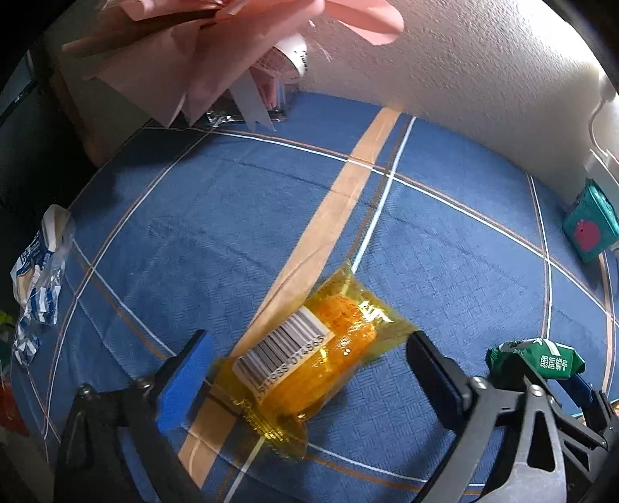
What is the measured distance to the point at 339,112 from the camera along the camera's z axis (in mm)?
263

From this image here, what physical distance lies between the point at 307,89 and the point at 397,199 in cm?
25.3

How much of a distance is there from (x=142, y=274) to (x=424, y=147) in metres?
0.319

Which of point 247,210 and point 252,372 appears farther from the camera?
point 247,210

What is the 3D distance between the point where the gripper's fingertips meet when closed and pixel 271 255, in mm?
66

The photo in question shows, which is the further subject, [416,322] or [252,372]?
[416,322]

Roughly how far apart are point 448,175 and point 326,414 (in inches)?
9.65

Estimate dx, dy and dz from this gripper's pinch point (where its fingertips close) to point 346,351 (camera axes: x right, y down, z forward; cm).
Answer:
(1.9, 0.6, -2.3)

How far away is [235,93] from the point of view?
0.602ft

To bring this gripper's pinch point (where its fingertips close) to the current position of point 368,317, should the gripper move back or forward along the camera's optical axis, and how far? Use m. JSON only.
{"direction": "back", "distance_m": 0.020}

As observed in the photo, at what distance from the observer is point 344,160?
216 mm

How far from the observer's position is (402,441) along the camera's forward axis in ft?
0.368

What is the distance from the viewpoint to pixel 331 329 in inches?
4.22

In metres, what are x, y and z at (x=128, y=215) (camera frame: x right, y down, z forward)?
(-0.202, -0.056, 0.206)

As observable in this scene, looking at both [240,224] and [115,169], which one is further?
[115,169]

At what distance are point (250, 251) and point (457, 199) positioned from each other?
7.70 inches

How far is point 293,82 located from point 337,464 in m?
0.286

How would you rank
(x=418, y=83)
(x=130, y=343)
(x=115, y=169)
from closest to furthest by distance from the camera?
(x=130, y=343)
(x=418, y=83)
(x=115, y=169)

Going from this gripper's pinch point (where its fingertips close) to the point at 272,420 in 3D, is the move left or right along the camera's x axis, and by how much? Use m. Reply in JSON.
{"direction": "left", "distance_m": 0.018}

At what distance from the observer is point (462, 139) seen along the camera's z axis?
239 mm

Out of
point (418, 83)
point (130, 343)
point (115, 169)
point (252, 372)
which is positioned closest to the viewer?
point (252, 372)

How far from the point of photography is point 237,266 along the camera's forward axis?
0.171 m

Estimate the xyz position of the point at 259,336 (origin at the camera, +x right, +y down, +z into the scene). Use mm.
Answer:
(-32, 45, 148)

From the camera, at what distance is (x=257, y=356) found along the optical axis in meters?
0.103

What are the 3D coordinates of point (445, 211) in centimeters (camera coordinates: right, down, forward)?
(12.3, -5.0, 18.6)

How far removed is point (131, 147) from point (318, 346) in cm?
41.6

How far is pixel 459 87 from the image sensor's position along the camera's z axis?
0.628 ft
